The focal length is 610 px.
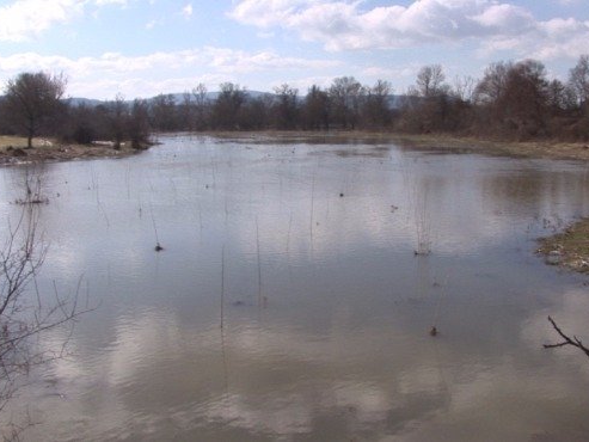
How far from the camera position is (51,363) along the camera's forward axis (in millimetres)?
6629

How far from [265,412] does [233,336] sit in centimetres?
184

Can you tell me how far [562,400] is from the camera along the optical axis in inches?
230

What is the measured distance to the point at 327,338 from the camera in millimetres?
7301

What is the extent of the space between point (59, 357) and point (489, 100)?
61.4 m

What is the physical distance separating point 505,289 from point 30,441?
6.82 m

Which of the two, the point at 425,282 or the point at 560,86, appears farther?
the point at 560,86

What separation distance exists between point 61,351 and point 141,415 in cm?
184

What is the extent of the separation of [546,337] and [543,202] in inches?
460

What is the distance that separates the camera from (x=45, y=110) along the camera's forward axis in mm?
43314

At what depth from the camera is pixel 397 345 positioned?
278 inches

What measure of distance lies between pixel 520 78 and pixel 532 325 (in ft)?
171

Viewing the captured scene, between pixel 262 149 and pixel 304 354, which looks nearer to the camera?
pixel 304 354

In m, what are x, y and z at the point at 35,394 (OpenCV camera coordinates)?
(-2.50, 1.68, 5.93)

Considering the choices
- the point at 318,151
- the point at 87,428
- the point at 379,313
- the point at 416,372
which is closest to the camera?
the point at 87,428

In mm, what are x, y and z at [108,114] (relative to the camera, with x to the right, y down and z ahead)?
(-17280, -9916, 56907)

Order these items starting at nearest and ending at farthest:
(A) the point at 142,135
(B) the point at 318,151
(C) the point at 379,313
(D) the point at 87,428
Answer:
(D) the point at 87,428, (C) the point at 379,313, (B) the point at 318,151, (A) the point at 142,135

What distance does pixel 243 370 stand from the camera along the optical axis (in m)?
6.42

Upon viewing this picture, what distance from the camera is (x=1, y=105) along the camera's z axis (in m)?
42.6

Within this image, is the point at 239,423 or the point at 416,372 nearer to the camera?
the point at 239,423

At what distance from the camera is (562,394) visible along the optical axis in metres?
5.95

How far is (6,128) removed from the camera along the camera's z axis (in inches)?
2120

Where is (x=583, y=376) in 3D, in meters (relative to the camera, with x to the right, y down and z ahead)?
(3.00, 1.62, 6.32)
